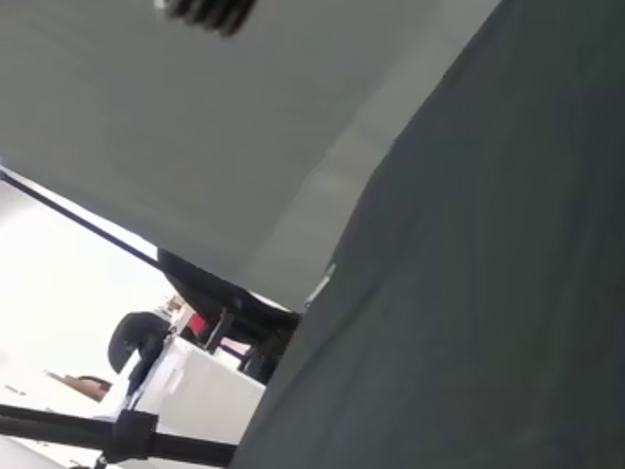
Out of the point at (450, 175) and the point at (394, 76), which one is the farther away?
the point at (394, 76)
Out of the point at (445, 83) and the point at (39, 266), which one is the farther away?
the point at (39, 266)
Out of the point at (72, 244) and the point at (251, 102), which one is the farther away?
the point at (72, 244)
Let me know the depth of the point at (20, 352).
approx. 7.64 m
